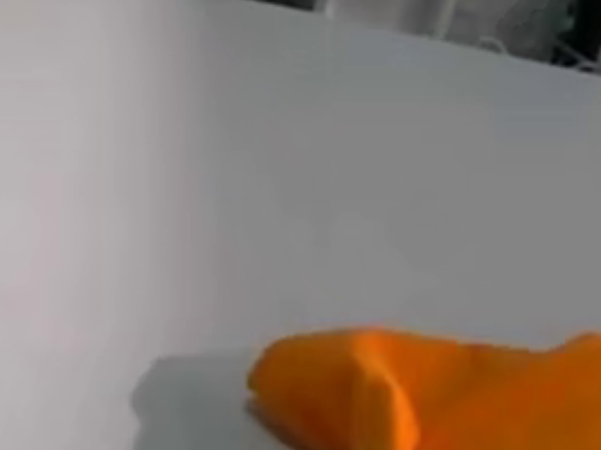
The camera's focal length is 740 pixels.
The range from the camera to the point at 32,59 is 0.42 meters.
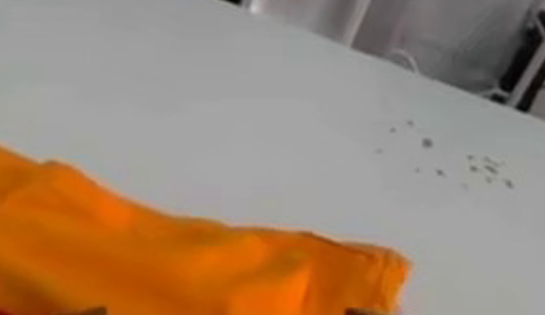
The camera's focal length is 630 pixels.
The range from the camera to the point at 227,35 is 0.59 meters.
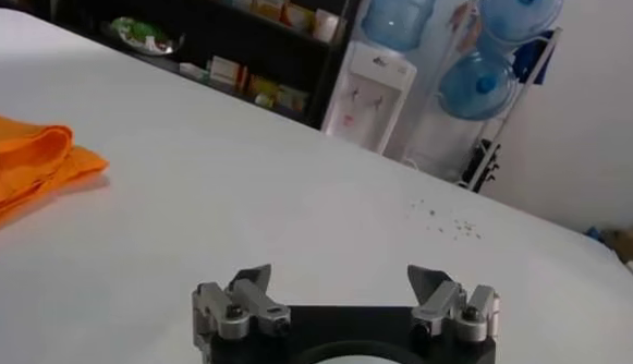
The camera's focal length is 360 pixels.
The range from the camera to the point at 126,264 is 0.27 meters.
